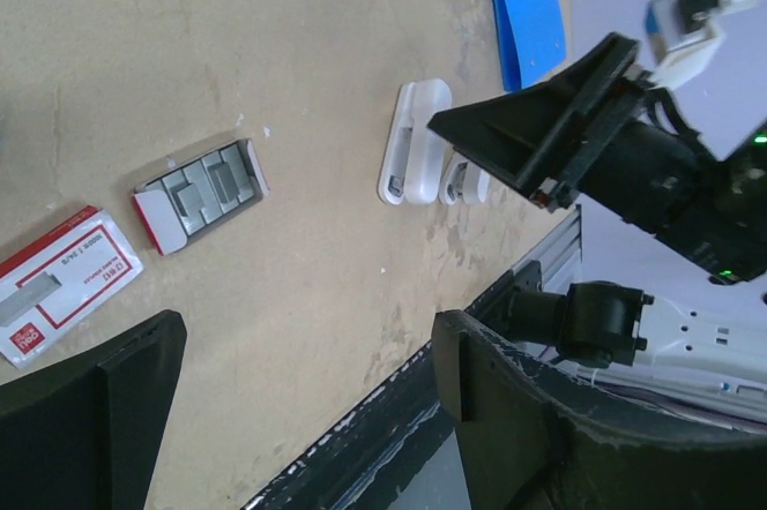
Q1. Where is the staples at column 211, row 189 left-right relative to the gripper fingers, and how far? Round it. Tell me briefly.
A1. Something like 0.06 metres to the left.

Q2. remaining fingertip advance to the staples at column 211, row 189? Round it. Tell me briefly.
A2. 0.13 metres in the pointing direction.

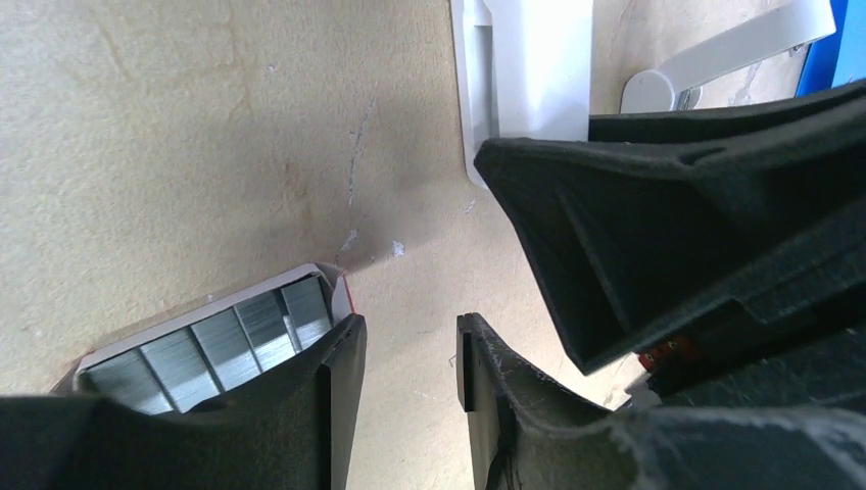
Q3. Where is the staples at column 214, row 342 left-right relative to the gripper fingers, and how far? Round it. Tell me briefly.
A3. Something like 0.06 metres to the left.

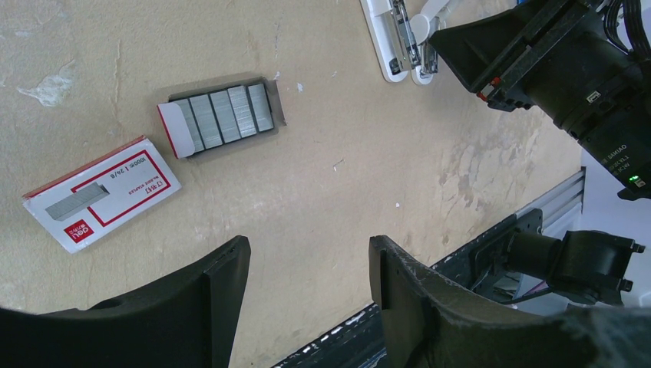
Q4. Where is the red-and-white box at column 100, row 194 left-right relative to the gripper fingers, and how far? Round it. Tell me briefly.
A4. Something like 0.12 metres to the left.

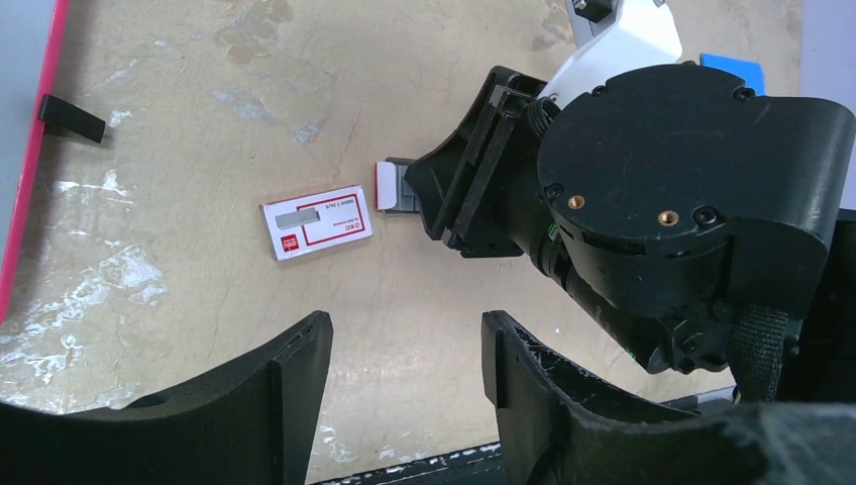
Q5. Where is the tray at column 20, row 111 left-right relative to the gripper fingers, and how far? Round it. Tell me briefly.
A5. Something like 0.19 metres to the left.

